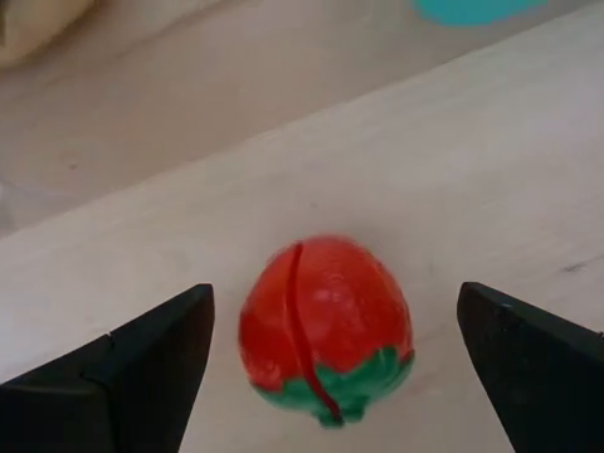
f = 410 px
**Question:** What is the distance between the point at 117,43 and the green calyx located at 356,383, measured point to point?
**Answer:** 13.8 cm

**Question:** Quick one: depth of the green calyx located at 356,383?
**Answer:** 9.2 cm

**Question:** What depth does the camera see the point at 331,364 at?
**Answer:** 9.1 cm

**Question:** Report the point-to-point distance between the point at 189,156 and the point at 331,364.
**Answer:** 8.6 cm

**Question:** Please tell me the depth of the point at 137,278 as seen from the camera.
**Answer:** 13.8 cm

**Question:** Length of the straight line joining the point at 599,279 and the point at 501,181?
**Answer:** 4.3 cm

